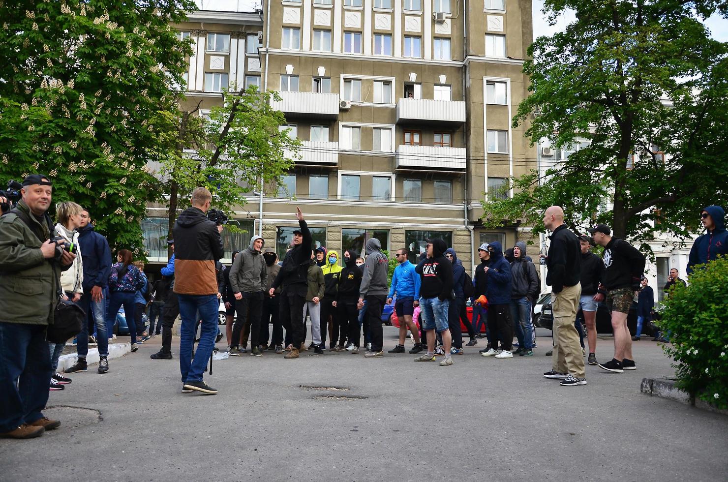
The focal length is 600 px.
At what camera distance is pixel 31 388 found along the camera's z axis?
15.9 feet

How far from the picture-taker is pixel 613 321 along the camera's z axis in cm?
869

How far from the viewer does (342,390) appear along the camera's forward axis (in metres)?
7.10

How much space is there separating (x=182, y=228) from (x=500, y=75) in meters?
33.6

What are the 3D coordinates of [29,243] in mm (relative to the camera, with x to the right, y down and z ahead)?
(-2575, 17, 4648)

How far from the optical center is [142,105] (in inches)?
736

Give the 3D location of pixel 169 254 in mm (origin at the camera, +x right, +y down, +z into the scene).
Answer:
(-5827, 391, 18141)

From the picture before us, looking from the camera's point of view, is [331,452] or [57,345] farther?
[57,345]

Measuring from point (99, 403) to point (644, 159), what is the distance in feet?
72.3

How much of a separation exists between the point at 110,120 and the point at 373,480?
54.0 feet

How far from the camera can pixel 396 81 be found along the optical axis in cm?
3684

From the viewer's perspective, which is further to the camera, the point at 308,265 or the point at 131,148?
the point at 131,148

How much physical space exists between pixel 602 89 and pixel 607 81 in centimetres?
55

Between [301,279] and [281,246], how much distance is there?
23.9 meters

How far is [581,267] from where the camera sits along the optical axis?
8.52 meters

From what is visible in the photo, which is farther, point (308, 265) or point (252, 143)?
point (252, 143)

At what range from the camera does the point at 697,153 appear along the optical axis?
68.2 ft

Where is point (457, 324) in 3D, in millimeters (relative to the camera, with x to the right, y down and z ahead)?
(1915, 1723, 12414)

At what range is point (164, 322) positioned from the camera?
35.5 ft

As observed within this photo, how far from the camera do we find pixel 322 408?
19.4 feet

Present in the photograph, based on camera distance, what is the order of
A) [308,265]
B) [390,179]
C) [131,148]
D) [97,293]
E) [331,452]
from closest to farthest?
[331,452]
[97,293]
[308,265]
[131,148]
[390,179]

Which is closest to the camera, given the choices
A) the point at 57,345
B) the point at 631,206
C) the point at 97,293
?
the point at 57,345

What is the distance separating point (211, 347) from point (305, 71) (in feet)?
104
